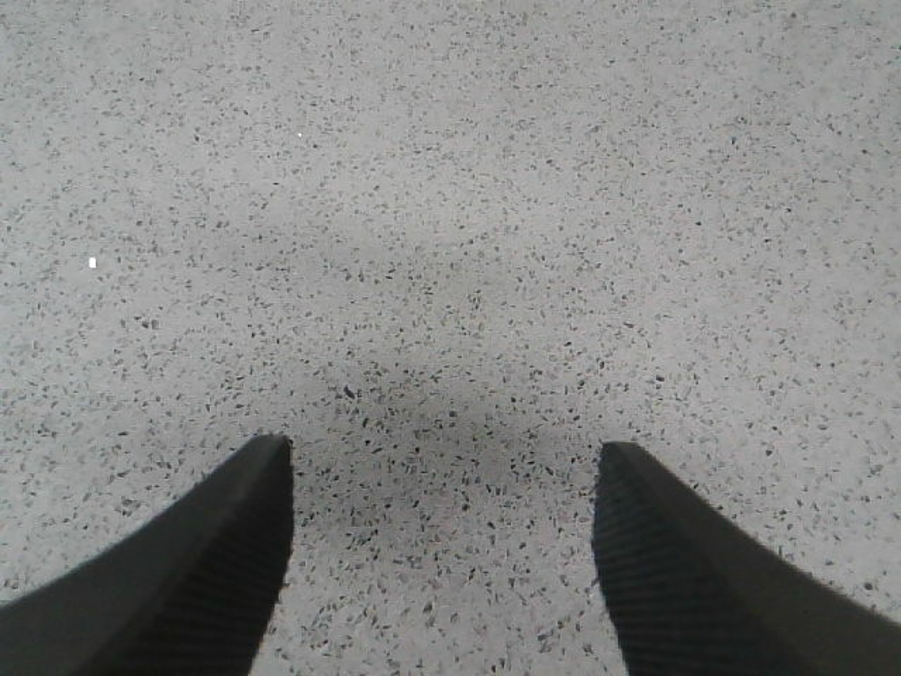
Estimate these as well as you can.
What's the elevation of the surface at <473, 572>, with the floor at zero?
0.0 inches

